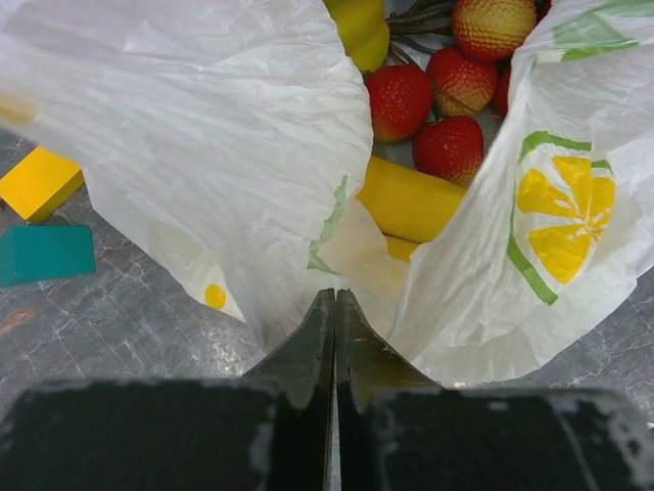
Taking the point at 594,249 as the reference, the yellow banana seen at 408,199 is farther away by 2.5 inches.
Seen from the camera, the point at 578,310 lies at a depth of 5.5 inches.
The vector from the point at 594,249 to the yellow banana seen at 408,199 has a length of 3.2 inches.
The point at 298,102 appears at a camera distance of 5.8 inches.
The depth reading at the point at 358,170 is 6.0 inches.
